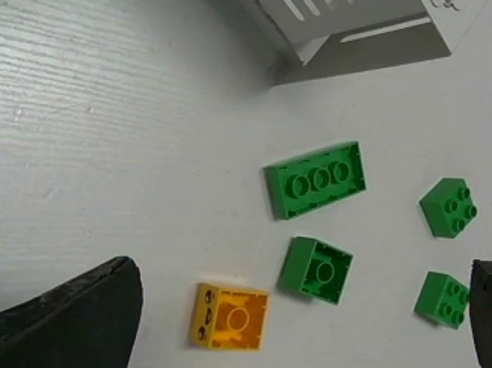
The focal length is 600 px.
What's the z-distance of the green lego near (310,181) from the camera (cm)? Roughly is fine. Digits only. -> 35
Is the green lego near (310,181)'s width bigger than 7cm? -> no
